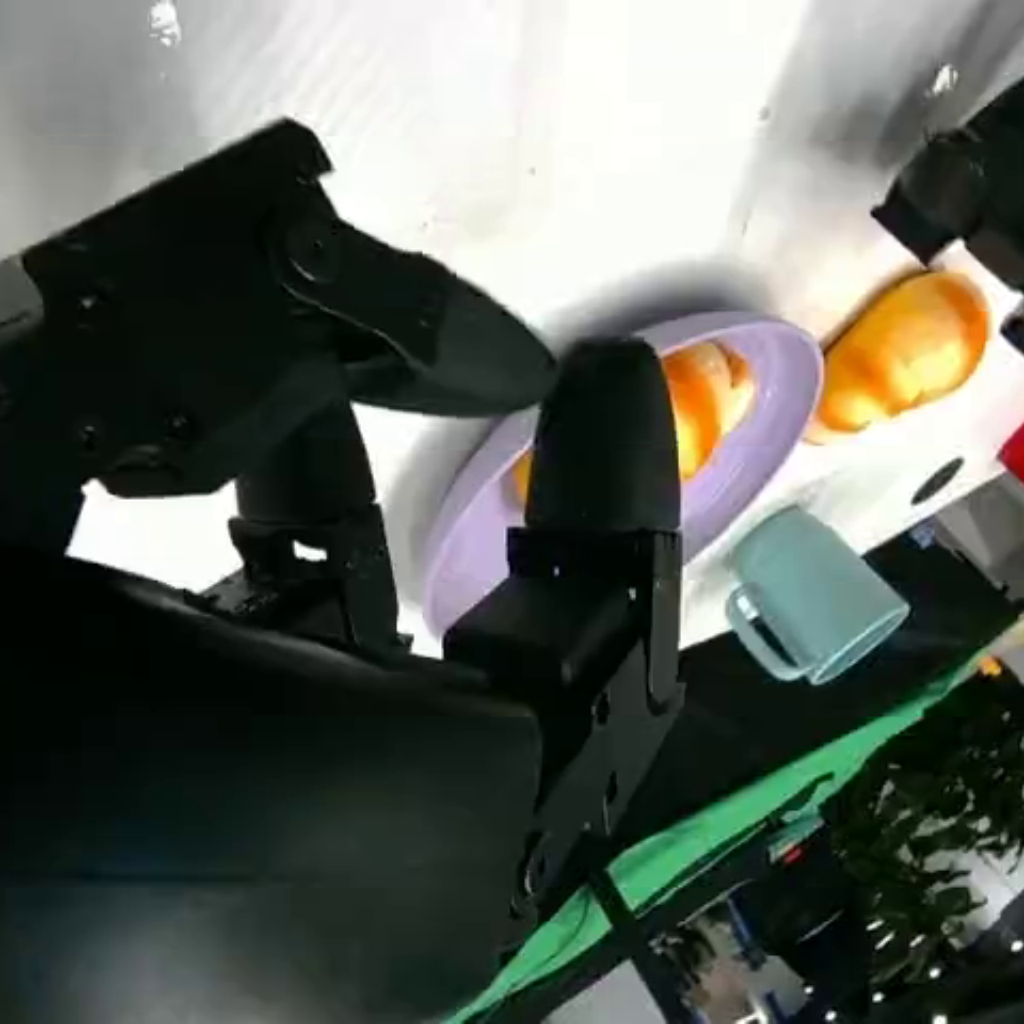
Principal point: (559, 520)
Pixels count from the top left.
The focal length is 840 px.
Question: Can you work out the 3D position of the mug relative to the camera? Please use x right, y down, z forward and give the numbers in millimetres.
Answer: (156, 48, 510)

Question: Locate the bread in 3D relative to the camera. Output x, y, z in millimetres, where the axes are x right, y down, z forward.
Answer: (47, -39, 282)

